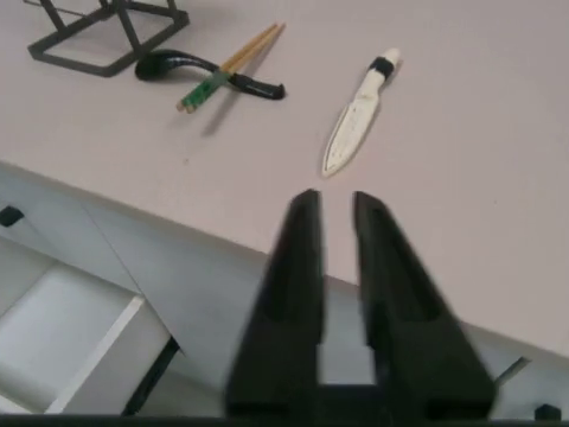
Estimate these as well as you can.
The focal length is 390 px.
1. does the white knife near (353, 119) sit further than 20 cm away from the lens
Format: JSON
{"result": true}
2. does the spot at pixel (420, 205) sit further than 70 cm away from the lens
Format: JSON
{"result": false}
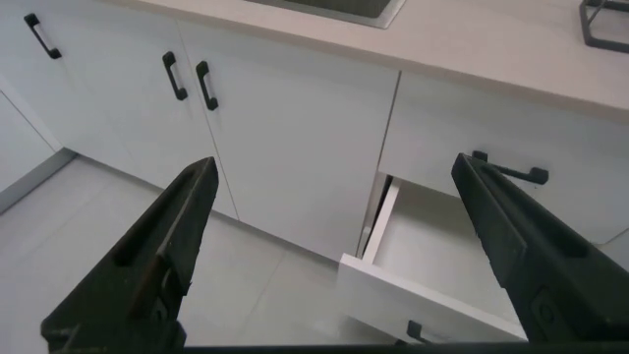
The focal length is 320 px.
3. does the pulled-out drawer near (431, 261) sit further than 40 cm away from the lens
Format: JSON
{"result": true}
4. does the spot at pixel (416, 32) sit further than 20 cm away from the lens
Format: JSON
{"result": true}
